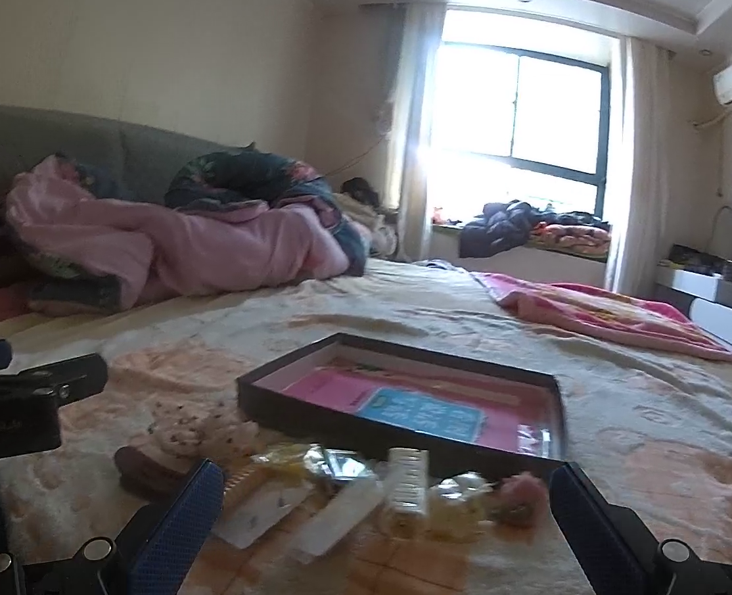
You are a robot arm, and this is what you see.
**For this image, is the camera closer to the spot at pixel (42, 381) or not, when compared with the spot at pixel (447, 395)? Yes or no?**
Yes

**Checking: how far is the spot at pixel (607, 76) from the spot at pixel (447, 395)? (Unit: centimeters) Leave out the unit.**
396.8

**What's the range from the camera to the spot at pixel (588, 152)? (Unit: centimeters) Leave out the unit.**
314.2

